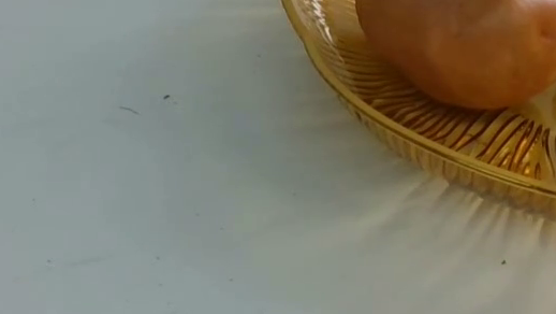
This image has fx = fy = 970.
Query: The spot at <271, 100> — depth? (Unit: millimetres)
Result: Somewhere near 348 mm.
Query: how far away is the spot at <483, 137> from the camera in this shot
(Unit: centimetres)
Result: 32.1 cm or so.
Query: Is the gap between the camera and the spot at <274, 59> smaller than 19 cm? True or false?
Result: False.
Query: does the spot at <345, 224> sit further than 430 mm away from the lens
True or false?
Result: False.
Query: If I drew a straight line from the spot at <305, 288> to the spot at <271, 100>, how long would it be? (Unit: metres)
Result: About 0.090 m.
